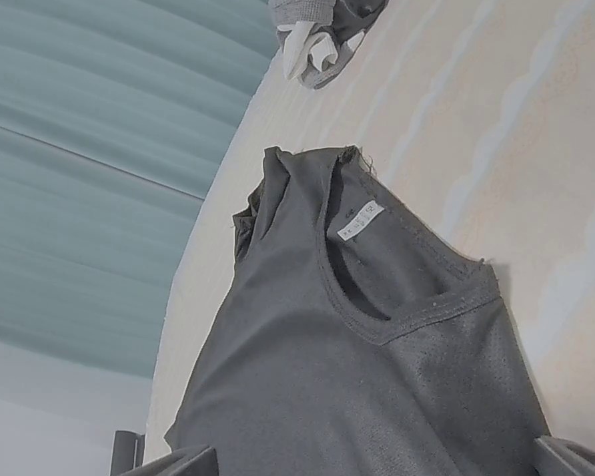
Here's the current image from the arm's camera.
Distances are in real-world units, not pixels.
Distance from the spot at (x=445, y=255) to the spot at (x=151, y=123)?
70.1 inches.

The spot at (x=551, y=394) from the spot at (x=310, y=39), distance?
16.8 inches.

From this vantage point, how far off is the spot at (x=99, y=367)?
98.1 inches.

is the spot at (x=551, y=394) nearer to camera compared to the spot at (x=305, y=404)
Yep.

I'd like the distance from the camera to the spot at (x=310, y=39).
15.4 inches.

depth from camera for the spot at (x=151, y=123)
64.7 inches.

